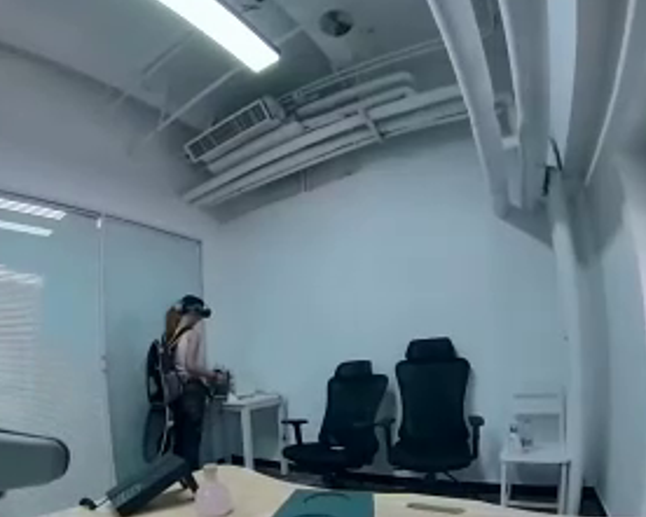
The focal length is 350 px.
closest to cam between the surface at x=134, y=235 and the surface at x=349, y=436? Tell me briefly.
Answer: The surface at x=349, y=436.
Which one is closer up, the surface at x=76, y=204 or the surface at x=38, y=277? Answer in a sentence.
Answer: I'd say the surface at x=38, y=277.
Depth reading at the surface at x=33, y=368? No need to be exact. Answer in a sentence.
Answer: It's roughly 2.0 m from the lens.
